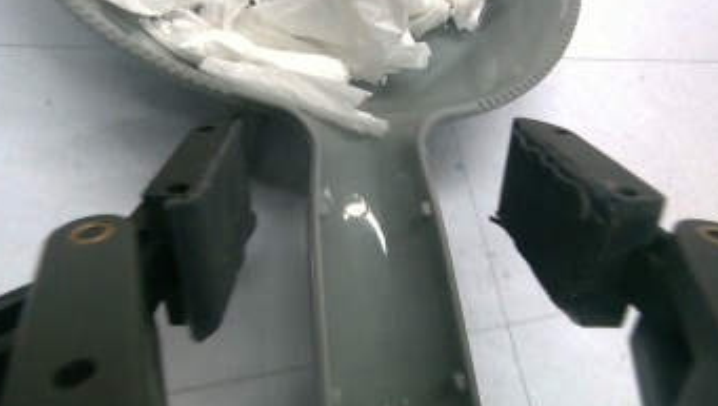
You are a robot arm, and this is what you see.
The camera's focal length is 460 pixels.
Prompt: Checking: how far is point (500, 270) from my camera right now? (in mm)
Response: Roughly 137 mm from the viewpoint.

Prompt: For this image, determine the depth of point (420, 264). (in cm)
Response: About 8.7 cm from the camera.

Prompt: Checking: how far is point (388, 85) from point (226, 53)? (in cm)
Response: 4.2 cm

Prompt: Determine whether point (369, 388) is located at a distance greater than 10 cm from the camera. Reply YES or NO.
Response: NO.

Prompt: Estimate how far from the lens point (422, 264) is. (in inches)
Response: Roughly 3.4 in.

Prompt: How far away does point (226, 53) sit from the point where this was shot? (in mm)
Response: 97 mm from the camera.

